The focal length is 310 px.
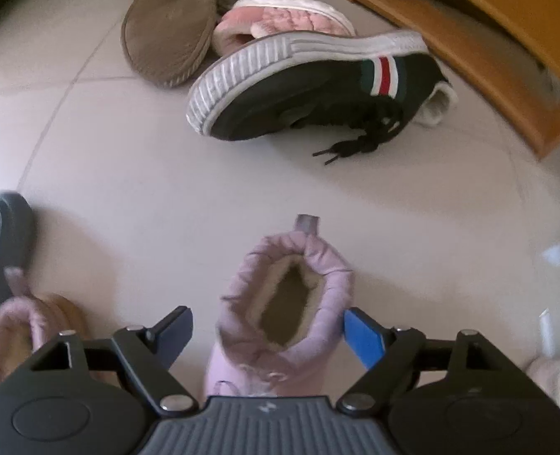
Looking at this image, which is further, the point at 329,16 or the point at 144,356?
the point at 329,16

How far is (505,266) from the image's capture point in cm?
27.0

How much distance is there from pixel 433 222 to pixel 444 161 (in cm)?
8.6

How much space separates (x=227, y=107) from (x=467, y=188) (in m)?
0.271

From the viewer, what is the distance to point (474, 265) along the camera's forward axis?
10.38 inches

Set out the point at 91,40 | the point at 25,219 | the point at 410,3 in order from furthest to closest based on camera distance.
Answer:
the point at 410,3, the point at 91,40, the point at 25,219

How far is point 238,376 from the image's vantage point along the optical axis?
0.118 metres

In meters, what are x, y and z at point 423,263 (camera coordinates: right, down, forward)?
(0.131, 0.032, 0.256)

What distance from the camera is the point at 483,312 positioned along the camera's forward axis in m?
0.246

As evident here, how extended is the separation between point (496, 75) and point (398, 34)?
0.295 metres

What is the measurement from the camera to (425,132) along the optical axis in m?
0.318

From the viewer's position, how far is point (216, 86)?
188 millimetres

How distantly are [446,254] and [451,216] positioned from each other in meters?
0.045

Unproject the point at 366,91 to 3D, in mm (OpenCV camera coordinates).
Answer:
(69, -108, 219)

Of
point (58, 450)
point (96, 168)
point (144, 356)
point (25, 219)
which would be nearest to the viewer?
point (58, 450)

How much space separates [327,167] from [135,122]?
196 millimetres

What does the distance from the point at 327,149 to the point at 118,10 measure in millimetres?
423

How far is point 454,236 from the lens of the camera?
0.272 m

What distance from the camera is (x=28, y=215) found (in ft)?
0.678

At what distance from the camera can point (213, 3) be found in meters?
0.267

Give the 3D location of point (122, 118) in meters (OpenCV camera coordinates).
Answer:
(-0.162, -0.115, 0.272)

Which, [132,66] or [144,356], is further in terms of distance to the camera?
[132,66]

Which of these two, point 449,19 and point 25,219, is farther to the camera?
point 449,19
